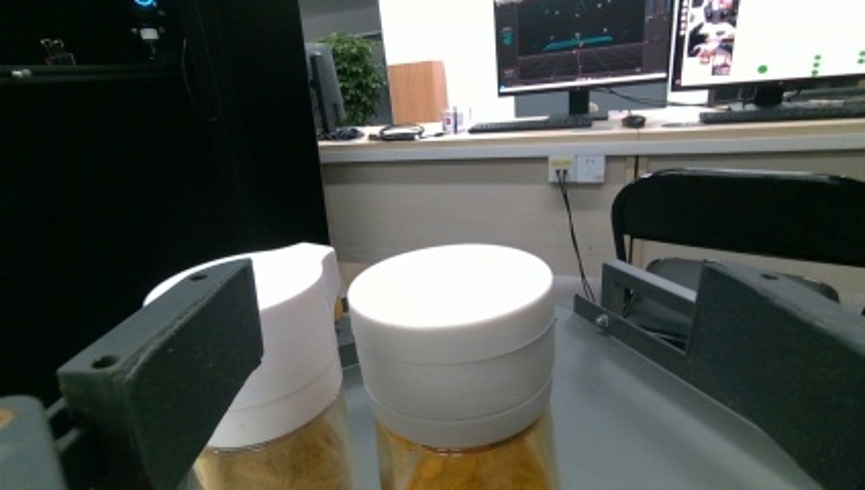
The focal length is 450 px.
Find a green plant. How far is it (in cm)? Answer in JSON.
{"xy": [358, 72], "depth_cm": 386.2}
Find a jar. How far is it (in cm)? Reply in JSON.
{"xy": [278, 444], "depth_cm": 15.8}
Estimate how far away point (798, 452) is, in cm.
7.1
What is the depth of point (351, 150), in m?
1.68
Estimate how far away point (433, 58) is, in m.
3.76
